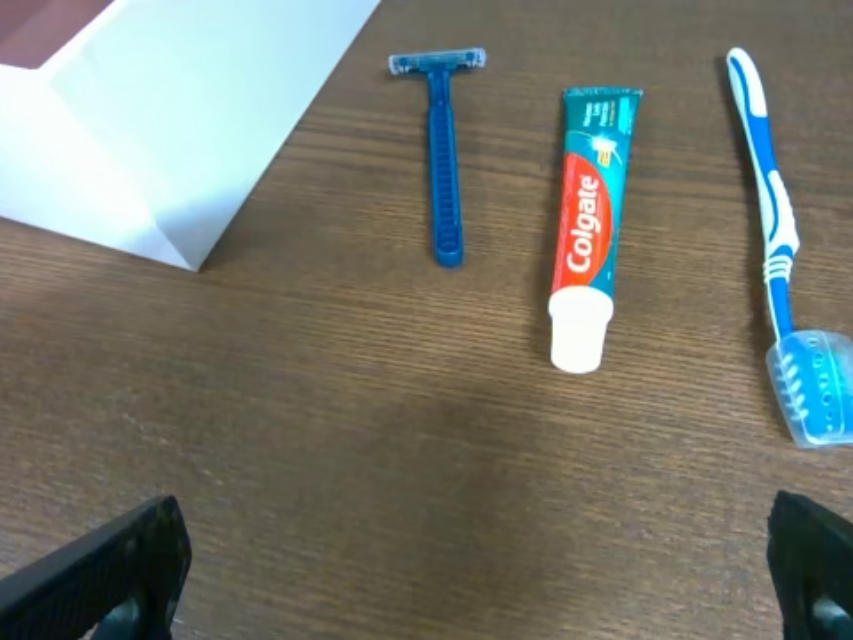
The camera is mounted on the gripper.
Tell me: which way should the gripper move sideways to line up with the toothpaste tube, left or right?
Right
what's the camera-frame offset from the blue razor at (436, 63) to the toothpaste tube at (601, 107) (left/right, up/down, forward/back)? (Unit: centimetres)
Right by 7 cm, then down by 3 cm, then back by 3 cm
